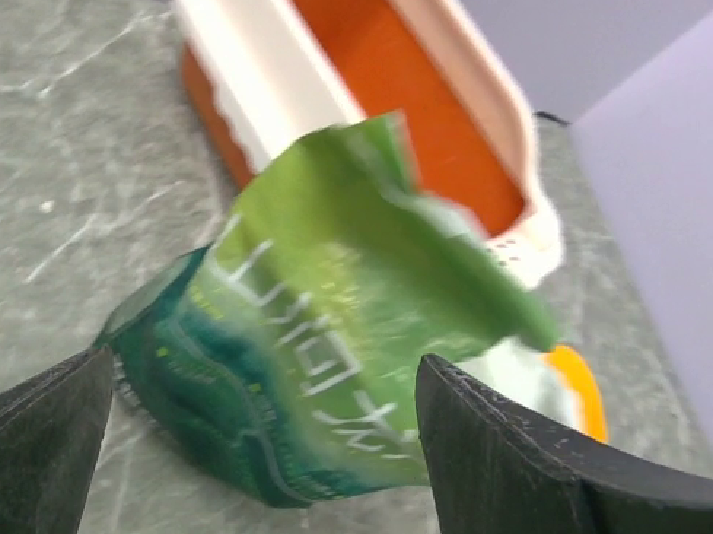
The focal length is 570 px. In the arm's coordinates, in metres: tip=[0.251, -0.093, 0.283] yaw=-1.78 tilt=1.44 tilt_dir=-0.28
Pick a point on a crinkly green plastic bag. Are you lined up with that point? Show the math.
Crinkly green plastic bag: at (273, 349)
Spot straight below the gripper: (80, 520)
Offset right in the picture ~ 0.057 m
Offset up in the picture ~ 0.065 m
Picture right, in the arm's axes = (cos(yaw), sin(yaw)) = (cos(-1.78), sin(-1.78)) = (-0.208, -0.978)
Picture up, in the arm's axes = (-sin(yaw), cos(yaw)) = (0.978, -0.208)
Move = offset right * picture right + offset up * picture up = 0.057 * (-0.208, -0.978) + 0.065 * (0.978, -0.208) = (0.052, -0.069) m
Goal = tip + move = (0.251, -0.093) + (0.052, -0.069) = (0.303, -0.162) m
Distance to move = sqrt(0.052**2 + (-0.069)**2) = 0.086 m
Lined up (within 0.02 m)? 0.086 >= 0.02, so no
